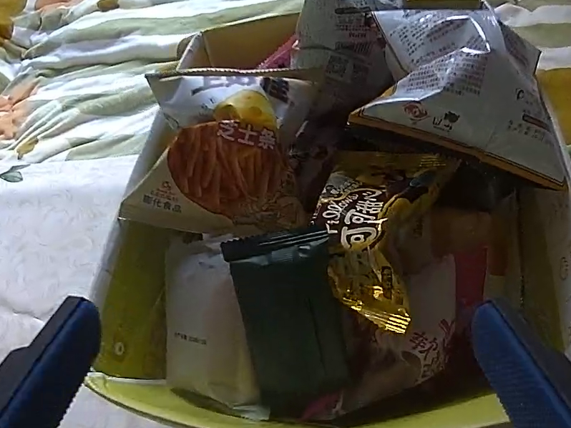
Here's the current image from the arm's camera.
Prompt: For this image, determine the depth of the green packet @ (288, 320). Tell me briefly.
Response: 21.6 centimetres from the camera.

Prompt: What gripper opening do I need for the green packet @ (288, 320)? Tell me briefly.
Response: 5.2 centimetres

